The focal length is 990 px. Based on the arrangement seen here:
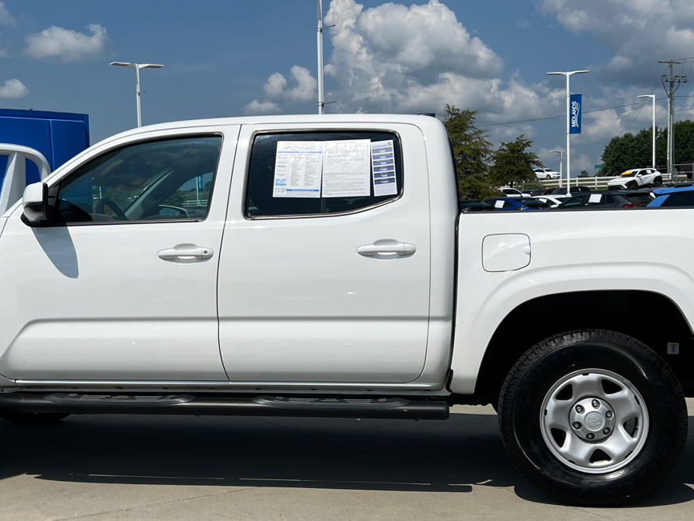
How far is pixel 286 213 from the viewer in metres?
5.02

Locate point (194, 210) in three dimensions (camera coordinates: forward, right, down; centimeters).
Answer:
(512, -79, -26)

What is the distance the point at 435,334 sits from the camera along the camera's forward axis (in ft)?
16.1

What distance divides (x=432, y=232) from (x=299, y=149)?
0.83 meters

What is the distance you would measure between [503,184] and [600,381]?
47597 millimetres

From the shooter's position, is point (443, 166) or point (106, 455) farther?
point (106, 455)

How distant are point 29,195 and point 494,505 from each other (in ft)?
9.36

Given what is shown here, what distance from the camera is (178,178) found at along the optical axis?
5.20 m

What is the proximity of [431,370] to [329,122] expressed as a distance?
1399mm

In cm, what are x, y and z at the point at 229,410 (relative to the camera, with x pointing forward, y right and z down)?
(499, -59, 76)

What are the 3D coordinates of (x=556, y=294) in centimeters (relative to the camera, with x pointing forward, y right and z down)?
(494, 103, 17)

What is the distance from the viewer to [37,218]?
5084 mm

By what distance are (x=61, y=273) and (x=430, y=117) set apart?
210 cm

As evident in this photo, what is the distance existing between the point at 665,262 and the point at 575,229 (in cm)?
45

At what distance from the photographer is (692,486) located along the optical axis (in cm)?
539

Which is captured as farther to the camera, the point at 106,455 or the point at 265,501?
the point at 106,455

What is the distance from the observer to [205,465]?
5.84 meters

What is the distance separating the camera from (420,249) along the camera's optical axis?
4.86 metres

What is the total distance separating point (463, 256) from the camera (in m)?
4.90

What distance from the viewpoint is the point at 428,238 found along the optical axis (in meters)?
4.88
